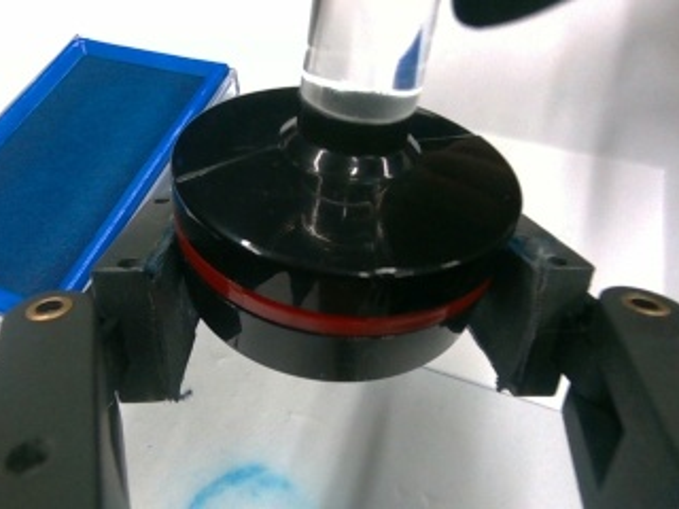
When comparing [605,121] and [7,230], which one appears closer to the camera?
[7,230]

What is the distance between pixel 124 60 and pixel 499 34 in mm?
182

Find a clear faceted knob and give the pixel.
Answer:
(366, 54)

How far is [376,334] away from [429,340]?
0.01 m

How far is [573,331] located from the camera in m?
0.07

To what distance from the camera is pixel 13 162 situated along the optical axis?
0.18 metres

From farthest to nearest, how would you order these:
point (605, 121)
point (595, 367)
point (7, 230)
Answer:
point (605, 121) > point (7, 230) > point (595, 367)

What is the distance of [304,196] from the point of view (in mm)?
72

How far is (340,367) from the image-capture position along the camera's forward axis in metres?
0.07

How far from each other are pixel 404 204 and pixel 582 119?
0.17 metres

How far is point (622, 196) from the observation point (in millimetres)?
181

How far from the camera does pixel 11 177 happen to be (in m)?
0.17

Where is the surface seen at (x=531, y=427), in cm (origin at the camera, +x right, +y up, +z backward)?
(5.6, -5.1, -13.9)

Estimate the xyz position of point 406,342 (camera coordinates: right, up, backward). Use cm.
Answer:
(1.0, -1.3, -7.0)

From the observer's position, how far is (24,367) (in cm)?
5.4

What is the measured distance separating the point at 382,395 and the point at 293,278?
91 mm

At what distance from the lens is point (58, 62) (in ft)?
0.66
